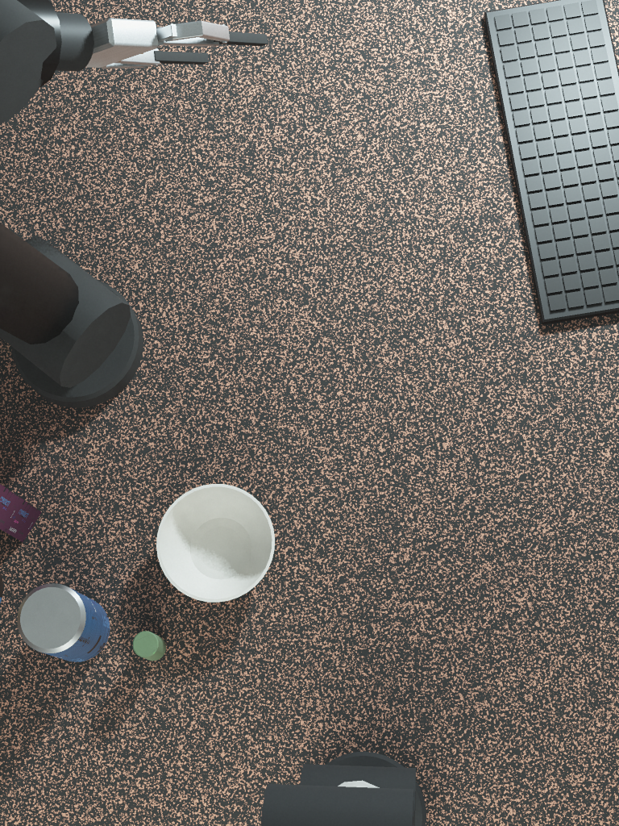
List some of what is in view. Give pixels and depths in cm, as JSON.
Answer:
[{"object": "bowl", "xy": [215, 543], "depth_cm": 155.8}, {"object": "cylinder", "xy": [149, 645], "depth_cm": 149.5}]

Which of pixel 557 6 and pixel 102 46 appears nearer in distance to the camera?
pixel 102 46

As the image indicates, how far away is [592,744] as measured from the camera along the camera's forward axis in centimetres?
148.9

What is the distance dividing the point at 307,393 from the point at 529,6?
1.614ft

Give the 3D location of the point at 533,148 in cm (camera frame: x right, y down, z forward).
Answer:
(23.8, -28.2, 161.8)

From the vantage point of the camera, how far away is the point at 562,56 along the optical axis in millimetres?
1639

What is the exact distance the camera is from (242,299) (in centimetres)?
162.0

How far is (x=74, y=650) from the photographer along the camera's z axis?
1456 mm

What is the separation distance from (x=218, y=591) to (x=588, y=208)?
55.5 centimetres

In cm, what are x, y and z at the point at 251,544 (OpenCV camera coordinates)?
(-6.0, 13.4, 155.4)

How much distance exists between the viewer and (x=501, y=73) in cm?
164.3

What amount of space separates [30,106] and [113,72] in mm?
100

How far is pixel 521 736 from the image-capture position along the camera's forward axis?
1.496 metres

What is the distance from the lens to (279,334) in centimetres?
160.8

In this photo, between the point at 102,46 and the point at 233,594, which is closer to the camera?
the point at 102,46

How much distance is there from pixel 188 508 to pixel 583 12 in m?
0.686

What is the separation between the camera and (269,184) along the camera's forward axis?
1.648 m

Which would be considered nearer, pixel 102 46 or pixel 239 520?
pixel 102 46
